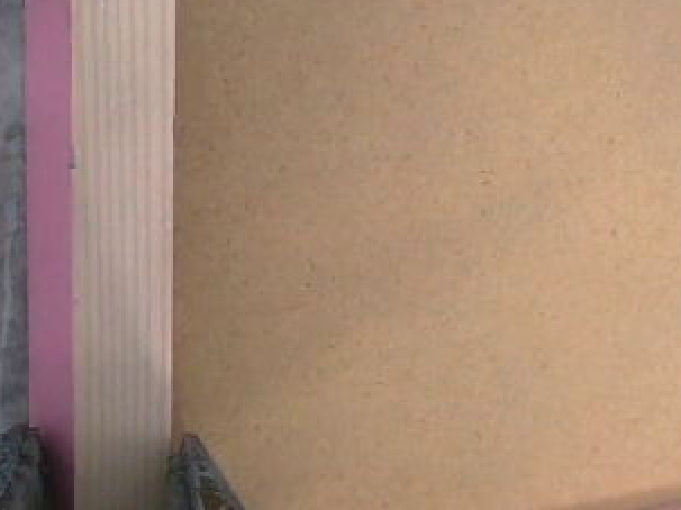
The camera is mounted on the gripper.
What's the range from the camera to the spot at pixel (x=383, y=493)?

18.1cm

How far back from the lens is the spot at pixel (x=306, y=436)?

17.0cm

Is the spot at pixel (x=1, y=50) further away from the camera than the spot at pixel (x=396, y=358)?

nope

What's the range from the camera to the spot at pixel (x=605, y=122)?

20.1cm

What distance is the spot at pixel (x=380, y=396) from the camera at?

17.8cm

Along the viewing direction, how far away is the spot at pixel (x=273, y=502)?

16.8cm

